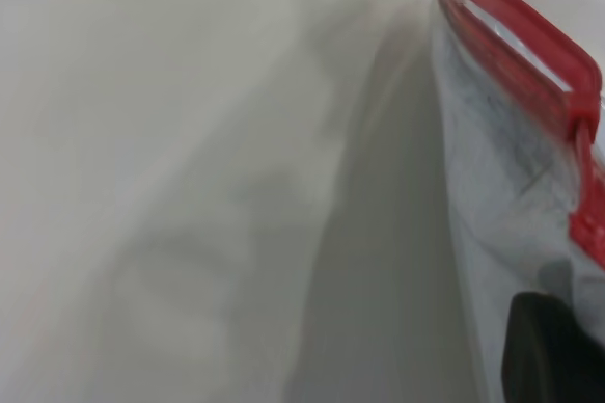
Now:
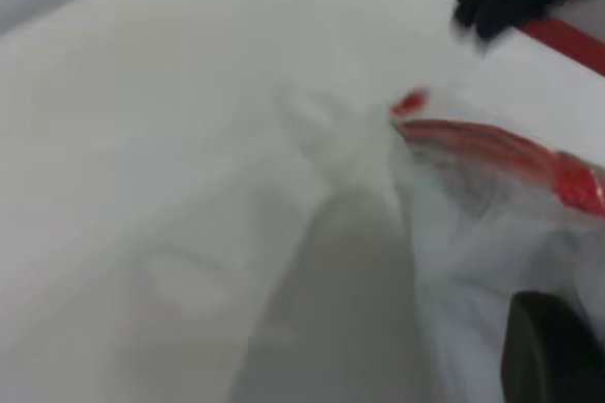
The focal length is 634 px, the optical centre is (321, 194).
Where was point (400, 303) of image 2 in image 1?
[414, 173]
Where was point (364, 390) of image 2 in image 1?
[375, 273]
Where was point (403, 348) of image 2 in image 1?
[419, 223]
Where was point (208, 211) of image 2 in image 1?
[180, 78]
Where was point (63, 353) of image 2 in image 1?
[10, 254]
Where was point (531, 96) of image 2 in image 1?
out of view
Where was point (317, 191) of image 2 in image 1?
[311, 49]
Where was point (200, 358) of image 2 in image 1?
[178, 250]
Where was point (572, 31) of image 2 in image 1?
out of view
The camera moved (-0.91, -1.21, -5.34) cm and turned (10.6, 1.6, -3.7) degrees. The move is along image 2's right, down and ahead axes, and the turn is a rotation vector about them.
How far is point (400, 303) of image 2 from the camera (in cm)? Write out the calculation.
In image 1: (414, 173)
Lens distortion: small
With the camera's turn undone = (414, 173) rotated by (-10.6, -1.6, 3.7) degrees = (394, 296)
Shift in y = 296 − 303 = -7 px, too small to triangulate
Depth ≈ 35.5 cm
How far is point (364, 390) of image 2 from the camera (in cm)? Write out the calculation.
In image 1: (375, 273)
Lens distortion: small
With the camera's turn undone = (375, 273) rotated by (-10.6, -1.6, 3.7) degrees = (350, 399)
Shift in x = 350 − 364 = -14 px
Pixels from centre = 350 − 321 = 29 px
Depth = (focal length × move right − pixels from centre × move ahead) / shift = (634 × (-0.91) − 29 × (-5.34)) / (-14) = (-576.94 − (-154.86)) / (-14) = -422.08 / (-14) = 30.1 cm
